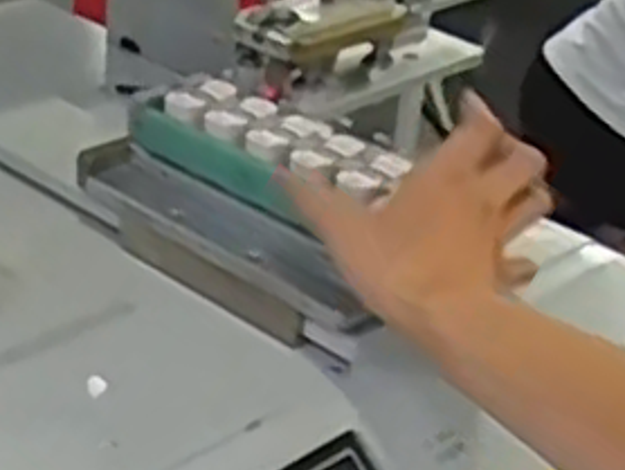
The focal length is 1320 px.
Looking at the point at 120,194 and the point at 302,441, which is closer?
the point at 302,441

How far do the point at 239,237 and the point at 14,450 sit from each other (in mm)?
189

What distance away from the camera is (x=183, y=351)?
0.68 metres

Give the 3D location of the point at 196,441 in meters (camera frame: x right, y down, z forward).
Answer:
(-0.054, 0.097, 0.617)

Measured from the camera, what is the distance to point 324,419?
636 millimetres

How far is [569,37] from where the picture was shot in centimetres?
216.8

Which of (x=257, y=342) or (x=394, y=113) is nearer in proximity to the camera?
(x=257, y=342)

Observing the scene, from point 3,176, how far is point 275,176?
233 millimetres

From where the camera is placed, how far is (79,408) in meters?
0.63

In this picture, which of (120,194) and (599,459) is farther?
(120,194)

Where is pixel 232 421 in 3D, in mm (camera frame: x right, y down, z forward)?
(-38, 90, 631)

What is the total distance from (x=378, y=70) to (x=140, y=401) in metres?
0.35

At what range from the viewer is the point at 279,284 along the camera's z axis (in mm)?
676

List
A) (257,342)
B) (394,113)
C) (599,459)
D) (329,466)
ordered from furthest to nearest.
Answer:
1. (394,113)
2. (257,342)
3. (329,466)
4. (599,459)

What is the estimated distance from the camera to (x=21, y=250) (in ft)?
2.49

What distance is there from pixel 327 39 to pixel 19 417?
365mm

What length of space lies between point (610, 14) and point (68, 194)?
152.4cm

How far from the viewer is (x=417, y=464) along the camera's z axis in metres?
0.65

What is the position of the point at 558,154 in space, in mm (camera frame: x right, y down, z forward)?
(407, -133, 2221)

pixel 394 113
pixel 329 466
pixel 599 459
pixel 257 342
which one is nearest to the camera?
pixel 599 459

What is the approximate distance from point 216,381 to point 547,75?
5.176ft

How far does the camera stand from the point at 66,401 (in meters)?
0.63

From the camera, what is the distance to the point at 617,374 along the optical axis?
0.50 m
